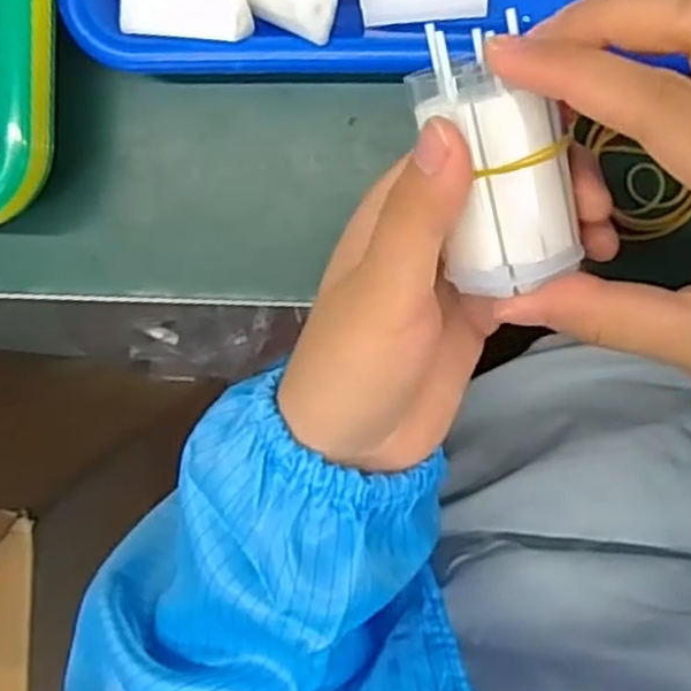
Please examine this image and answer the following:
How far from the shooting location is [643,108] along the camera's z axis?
19.3cm

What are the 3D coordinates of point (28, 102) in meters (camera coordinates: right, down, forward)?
(-0.109, -0.083, 0.288)

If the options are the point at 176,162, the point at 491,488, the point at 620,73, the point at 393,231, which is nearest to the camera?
the point at 620,73

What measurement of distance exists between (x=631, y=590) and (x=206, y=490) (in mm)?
165

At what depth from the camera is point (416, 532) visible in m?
0.299

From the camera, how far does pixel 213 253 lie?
0.337m

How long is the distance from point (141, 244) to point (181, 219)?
1.9cm

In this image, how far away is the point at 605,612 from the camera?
0.330m

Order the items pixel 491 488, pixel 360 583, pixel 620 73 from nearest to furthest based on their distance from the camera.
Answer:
pixel 620 73 < pixel 360 583 < pixel 491 488

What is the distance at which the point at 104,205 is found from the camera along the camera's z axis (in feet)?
1.106

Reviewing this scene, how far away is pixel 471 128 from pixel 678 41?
0.054 metres

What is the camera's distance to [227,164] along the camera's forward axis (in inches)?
12.81

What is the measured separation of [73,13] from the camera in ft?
0.957

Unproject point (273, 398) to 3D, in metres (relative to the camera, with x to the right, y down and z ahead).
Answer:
(-0.023, 0.015, 0.275)

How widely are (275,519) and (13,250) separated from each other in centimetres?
15.4

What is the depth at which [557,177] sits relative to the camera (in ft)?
0.749

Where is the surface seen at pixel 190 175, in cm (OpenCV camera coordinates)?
(-6.0, -6.7, 33.0)

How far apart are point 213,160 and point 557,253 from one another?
15.0cm

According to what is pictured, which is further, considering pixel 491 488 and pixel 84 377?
pixel 84 377

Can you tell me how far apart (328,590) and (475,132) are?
5.37 inches

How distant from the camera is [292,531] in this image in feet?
0.864

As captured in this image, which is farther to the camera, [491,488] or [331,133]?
[491,488]

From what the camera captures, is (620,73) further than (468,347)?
No
